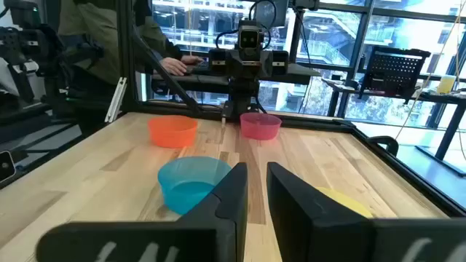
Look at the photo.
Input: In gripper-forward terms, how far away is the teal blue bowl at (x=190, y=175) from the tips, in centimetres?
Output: 26.1 centimetres
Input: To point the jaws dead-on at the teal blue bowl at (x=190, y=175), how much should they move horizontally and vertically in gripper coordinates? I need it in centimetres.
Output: Left: 9.2 centimetres, down: 15.9 centimetres
